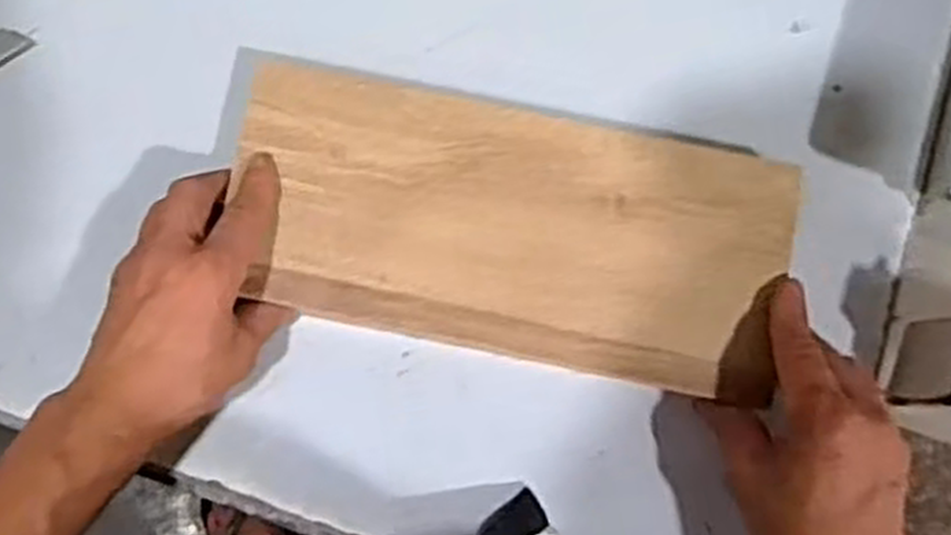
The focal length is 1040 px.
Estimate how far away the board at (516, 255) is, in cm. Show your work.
Edges: (237, 158), (789, 270)
Real size ≈ 30.3 cm
Size in the image = sqrt((789 - 237)^2 + (270 - 158)^2) = 563 px
Depth = focal length * real size / size in the image = 1040 * 30.3 / 563 = 56.0 cm
